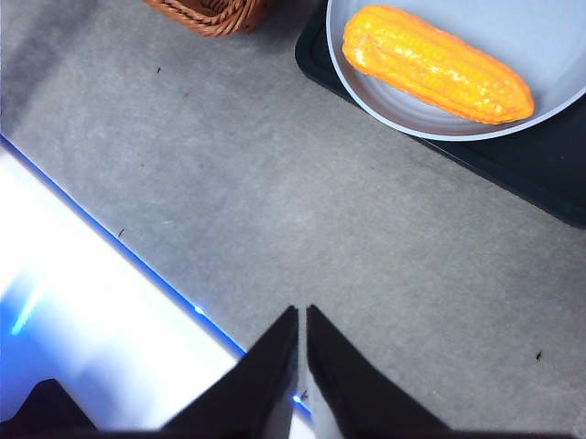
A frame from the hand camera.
> What's the difference between how far the spot at pixel column 63, row 150 is and how far the spot at pixel column 429, row 341 is from the camera? Tell me briefly.
Roughly 137 millimeters farther from the camera.
> How far is the spot at pixel column 369, row 78 away from the spot at pixel column 268, row 33? Answer in a sentence.
I'd say 110 millimeters.
> how far is it the spot at pixel column 171, row 96 to the spot at pixel column 63, row 150
Tell me briefly.
approx 133 millimeters
> What's the distance to the spot at pixel column 369, row 78 from the camera position? Tell me briefly.
About 315 millimeters.
> From where the camera is, is the spot at pixel column 268, row 33 the more distant one compared to the spot at pixel column 504, row 393? (Y/N)
Y
> Let me know whether the spot at pixel column 430, row 305 is farther from the camera than 100 millimeters. (Y/N)
Y
> What's the distance to the spot at pixel column 171, row 96 from the camera position? Answer in a sentence.
It's 389 millimeters away.
